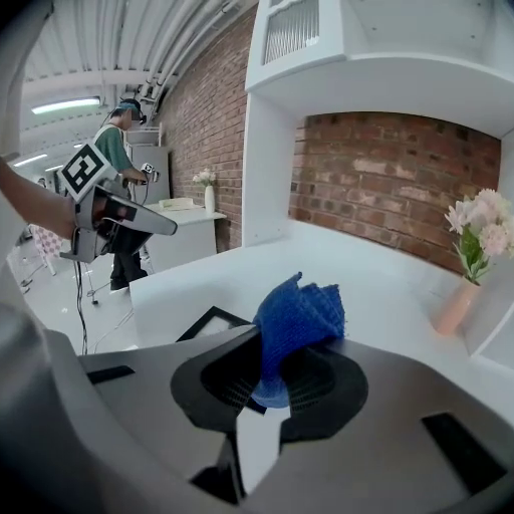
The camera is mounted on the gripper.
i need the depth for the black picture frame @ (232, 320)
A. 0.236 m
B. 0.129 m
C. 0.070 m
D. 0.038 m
A
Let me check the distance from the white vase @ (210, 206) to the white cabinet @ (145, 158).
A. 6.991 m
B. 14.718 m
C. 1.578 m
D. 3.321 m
C
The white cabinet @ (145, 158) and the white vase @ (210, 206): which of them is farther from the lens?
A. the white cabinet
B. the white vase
A
